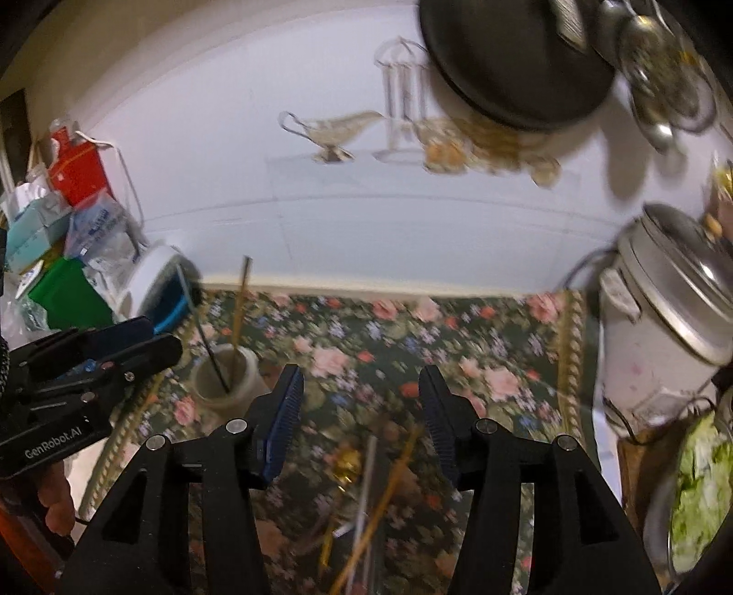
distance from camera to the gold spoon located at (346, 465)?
That's 11.8 inches.
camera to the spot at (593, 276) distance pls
Roughly 14.0 inches.
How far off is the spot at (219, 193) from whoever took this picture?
It's about 15.6 inches away.
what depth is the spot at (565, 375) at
Close to 12.3 inches.
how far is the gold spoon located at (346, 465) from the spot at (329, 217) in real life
roughly 13.2 inches
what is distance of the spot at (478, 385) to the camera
That's 14.2 inches.
